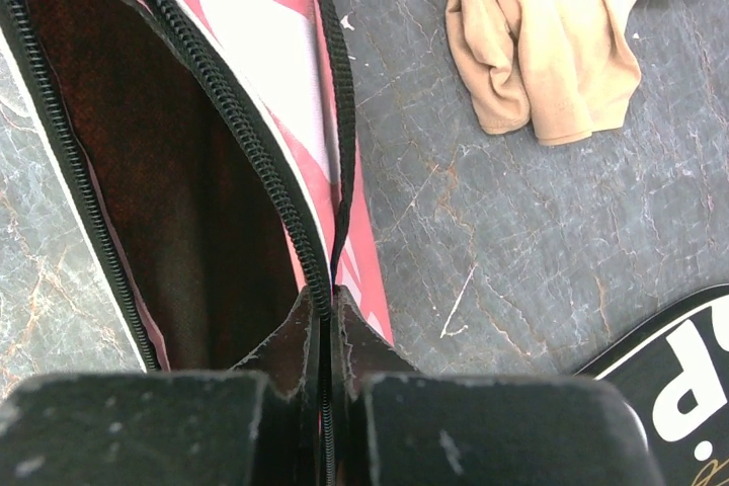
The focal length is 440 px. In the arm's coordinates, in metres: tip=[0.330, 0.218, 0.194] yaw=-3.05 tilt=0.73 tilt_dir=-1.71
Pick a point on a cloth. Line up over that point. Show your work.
Cloth: pixel (547, 65)
Spot straight below the gripper: (282, 223)
Gap right in the picture ≈ 0.178 m
Gap up in the picture ≈ 0.109 m
Picture right, in the arm's axes = (cos(yaw), sin(yaw)) = (cos(-3.05), sin(-3.05)) = (-0.996, -0.091)
Picture up, in the arm's axes = (-sin(yaw), cos(yaw)) = (0.091, -0.996)
Move = gap right · picture right + gap up · picture up = 0.178 · (-0.996, -0.091) + 0.109 · (0.091, -0.996) = (-0.167, -0.125) m
Goal = tip + move = (0.330, 0.218) + (-0.167, -0.125) = (0.163, 0.093) m
Distance to move = √((-0.167)² + (-0.125)²) = 0.209 m
Already lined up (within 0.02 m)? 0.209 ≥ 0.02, so no
